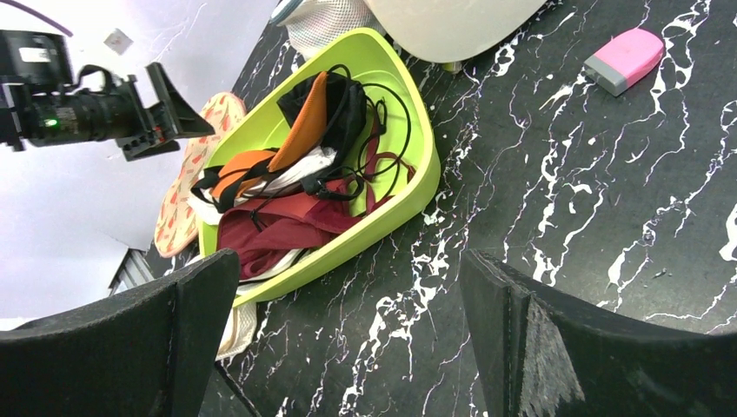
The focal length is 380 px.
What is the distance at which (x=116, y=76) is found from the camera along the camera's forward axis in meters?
0.48

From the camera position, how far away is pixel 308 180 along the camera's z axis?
0.42 meters

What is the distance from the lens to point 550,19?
41.6 centimetres

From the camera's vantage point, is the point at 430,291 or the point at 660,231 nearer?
the point at 660,231

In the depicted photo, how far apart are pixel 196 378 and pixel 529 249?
315 millimetres

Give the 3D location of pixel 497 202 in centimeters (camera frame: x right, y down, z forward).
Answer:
(13.1, -1.0, 38.4)

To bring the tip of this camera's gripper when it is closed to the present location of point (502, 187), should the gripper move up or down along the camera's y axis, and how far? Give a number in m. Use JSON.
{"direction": "up", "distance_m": 0.043}

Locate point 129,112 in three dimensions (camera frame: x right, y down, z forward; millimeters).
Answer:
(-308, -128, 479)

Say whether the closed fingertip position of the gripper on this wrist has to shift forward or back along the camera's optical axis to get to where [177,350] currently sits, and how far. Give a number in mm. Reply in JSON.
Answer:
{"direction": "back", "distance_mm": 53}

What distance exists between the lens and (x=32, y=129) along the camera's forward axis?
0.40 m

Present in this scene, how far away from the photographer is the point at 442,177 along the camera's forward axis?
1.410 feet

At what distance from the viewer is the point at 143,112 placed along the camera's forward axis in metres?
0.49

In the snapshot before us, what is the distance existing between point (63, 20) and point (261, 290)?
0.59m

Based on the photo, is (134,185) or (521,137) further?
(134,185)

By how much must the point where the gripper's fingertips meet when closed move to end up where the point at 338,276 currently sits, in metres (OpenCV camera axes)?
(-0.030, 0.063, 0.320)

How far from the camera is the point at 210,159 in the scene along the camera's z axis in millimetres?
584

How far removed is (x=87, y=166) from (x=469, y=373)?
749 mm

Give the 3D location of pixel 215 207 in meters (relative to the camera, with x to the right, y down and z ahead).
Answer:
(-0.209, -0.007, 0.512)

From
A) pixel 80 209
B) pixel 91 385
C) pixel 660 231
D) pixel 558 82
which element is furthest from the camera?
pixel 80 209

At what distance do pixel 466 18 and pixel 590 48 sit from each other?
0.425 ft

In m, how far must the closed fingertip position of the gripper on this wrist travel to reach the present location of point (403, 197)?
0.21

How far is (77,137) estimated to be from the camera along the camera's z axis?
0.44 metres

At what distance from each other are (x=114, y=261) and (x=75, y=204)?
0.15 meters

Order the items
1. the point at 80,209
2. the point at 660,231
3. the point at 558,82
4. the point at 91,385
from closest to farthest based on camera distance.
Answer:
the point at 91,385 < the point at 660,231 < the point at 558,82 < the point at 80,209

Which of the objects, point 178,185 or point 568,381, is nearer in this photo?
point 568,381

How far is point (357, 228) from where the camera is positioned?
1.211ft

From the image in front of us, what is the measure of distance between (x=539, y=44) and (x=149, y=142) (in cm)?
49.8
